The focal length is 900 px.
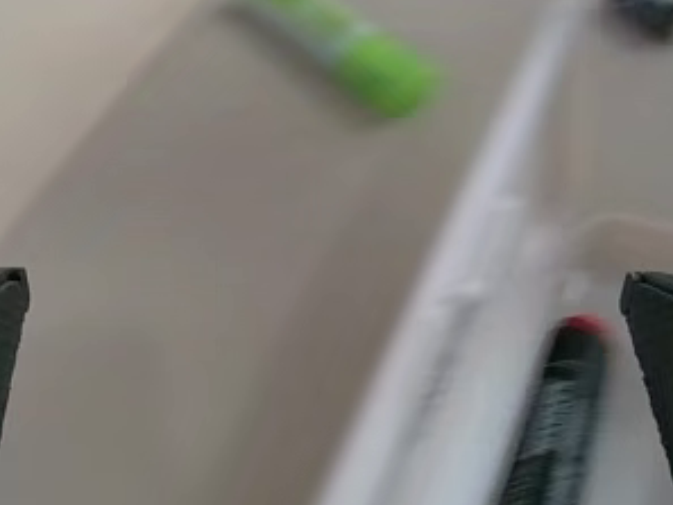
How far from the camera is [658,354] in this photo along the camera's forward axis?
9.9cm

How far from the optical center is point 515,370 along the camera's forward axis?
0.915 feet

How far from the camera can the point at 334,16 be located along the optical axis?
0.395 meters

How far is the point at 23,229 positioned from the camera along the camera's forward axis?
0.348 meters

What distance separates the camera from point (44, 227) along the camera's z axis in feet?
1.141

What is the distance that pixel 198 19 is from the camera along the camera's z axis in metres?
0.411

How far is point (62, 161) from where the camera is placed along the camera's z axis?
1.210 feet
